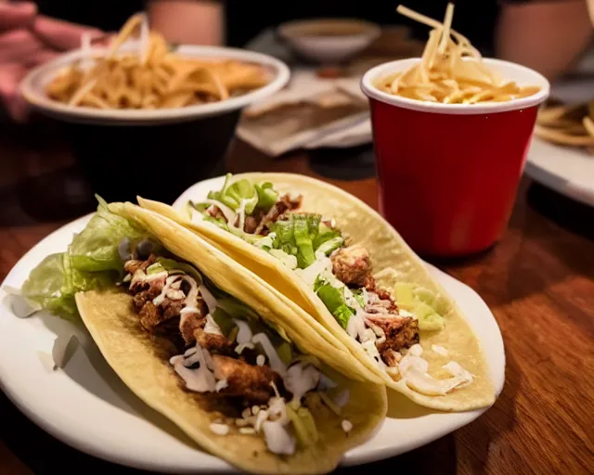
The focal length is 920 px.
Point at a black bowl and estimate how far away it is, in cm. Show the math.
Location: (150, 132)
Edges: (71, 139), (288, 80)
Span in the image = sqrt((288 - 71)^2 + (139 - 80)^2) = 225 px
Actual span ≈ 11.0 cm
Distance from the camera = focal length * actual span / span in the image = 920 * 11.0 / 225 = 45.0 cm
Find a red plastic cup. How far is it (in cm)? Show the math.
Location: (450, 162)
Edges: (417, 251), (487, 60)
Span in the image = sqrt((487 - 417)^2 + (251 - 60)^2) = 203 px
Actual span ≈ 8.9 cm
Distance from the camera = focal length * actual span / span in the image = 920 * 8.9 / 203 = 40.3 cm
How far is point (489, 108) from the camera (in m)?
0.380
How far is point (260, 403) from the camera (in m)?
0.312
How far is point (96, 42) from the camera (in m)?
0.556
